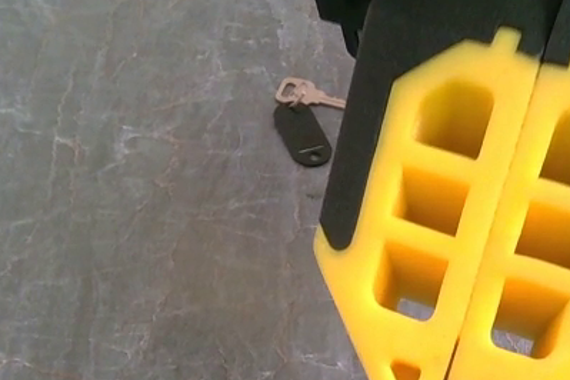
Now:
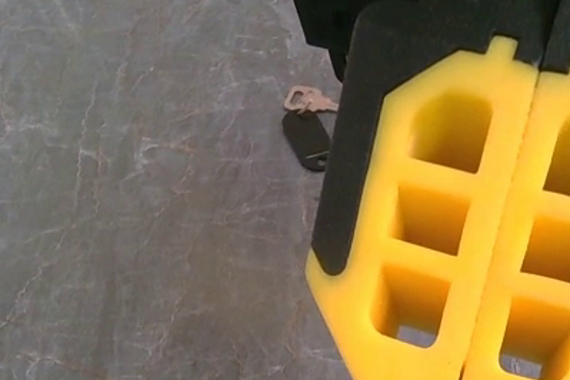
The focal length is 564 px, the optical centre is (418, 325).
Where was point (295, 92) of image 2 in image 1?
[286, 83]
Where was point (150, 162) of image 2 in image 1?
[132, 152]
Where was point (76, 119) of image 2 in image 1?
[51, 104]
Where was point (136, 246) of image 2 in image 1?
[115, 241]
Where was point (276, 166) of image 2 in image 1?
[266, 160]
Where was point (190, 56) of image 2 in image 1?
[176, 43]
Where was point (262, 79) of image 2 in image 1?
[252, 69]
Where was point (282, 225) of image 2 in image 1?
[272, 221]
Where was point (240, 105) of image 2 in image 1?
[229, 95]
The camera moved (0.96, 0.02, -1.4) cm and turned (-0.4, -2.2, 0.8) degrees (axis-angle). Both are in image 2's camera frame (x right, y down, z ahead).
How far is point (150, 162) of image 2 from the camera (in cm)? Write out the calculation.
Match in image 1: (132, 152)
Lens distortion: small
With the camera's turn undone = (132, 152) rotated by (0.4, 2.2, -0.8) degrees = (156, 155)
Parallax in y = 155 - 162 = -7 px, too small to triangulate
Estimated depth ~ 30.8 cm
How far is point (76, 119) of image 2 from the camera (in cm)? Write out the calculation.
Match in image 1: (51, 104)
Lens distortion: small
With the camera's turn undone = (51, 104) rotated by (0.4, 2.2, -0.8) degrees = (77, 110)
Parallax in y = 110 - 119 = -9 px, too small to triangulate
Estimated depth ~ 31.7 cm
